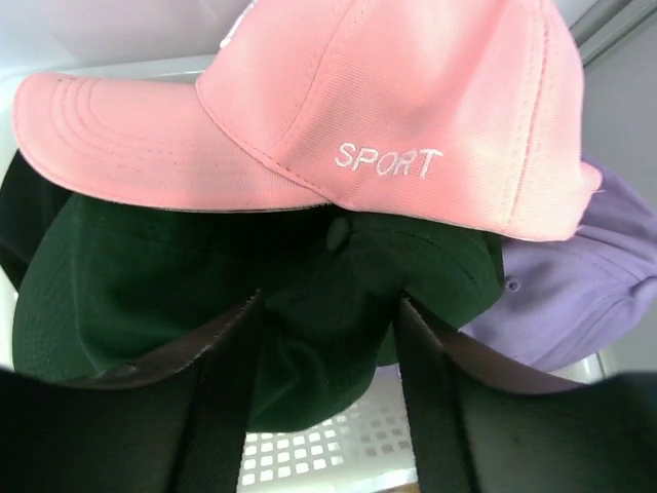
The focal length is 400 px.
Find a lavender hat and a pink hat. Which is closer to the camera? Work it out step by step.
Lavender hat: at (575, 288), depth ≈ 19.5 cm
Pink hat: at (390, 103), depth ≈ 15.3 cm
Comparison: 15.3 < 19.5
Answer: pink hat
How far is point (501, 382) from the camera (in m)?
0.07
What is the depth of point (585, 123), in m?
0.38
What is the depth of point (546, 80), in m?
0.14
